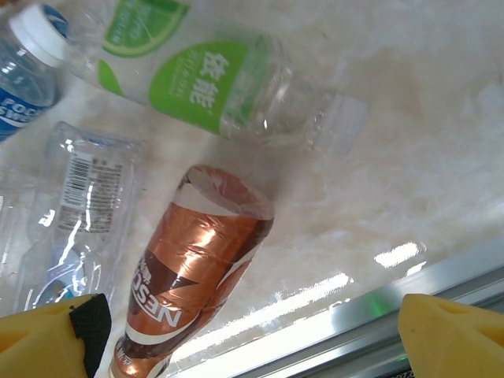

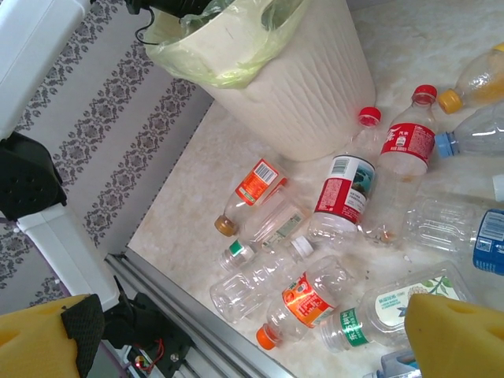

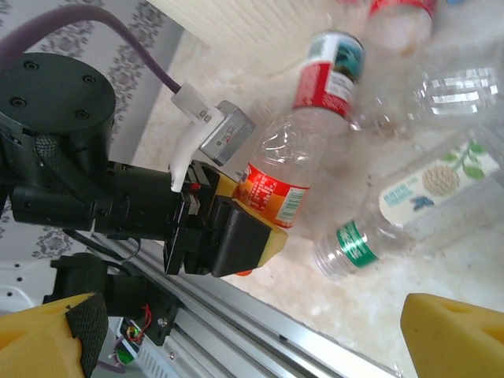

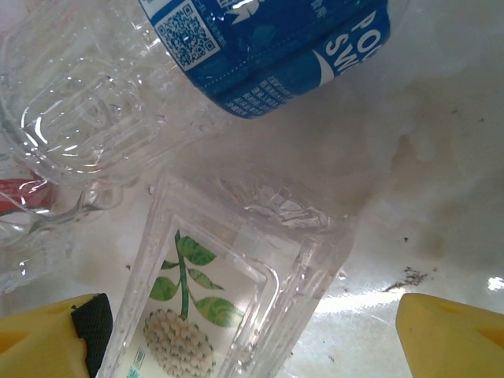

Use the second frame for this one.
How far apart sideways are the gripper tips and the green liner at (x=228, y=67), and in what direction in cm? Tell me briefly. Approximately 2.8 centimeters left.
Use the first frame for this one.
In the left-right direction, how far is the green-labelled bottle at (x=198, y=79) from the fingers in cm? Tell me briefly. Roughly 2.6 centimeters left for the green-labelled bottle at (x=198, y=79).
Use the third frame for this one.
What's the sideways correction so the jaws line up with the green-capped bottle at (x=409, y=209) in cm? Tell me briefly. 11.2 centimeters right or so.
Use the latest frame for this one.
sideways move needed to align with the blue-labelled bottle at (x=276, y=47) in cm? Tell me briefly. About 0.5 centimeters right, I think.
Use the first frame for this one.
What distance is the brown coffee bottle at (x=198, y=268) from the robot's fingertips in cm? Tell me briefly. 6.5 centimeters, roughly.
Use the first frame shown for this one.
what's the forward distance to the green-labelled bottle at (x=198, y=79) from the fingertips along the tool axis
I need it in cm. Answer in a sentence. It's 8.8 centimeters.
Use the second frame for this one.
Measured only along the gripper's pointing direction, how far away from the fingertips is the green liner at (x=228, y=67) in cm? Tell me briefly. Estimated 34.0 centimeters.
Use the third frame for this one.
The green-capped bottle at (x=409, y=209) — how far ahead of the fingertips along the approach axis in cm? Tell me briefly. Around 12.4 centimeters to go.
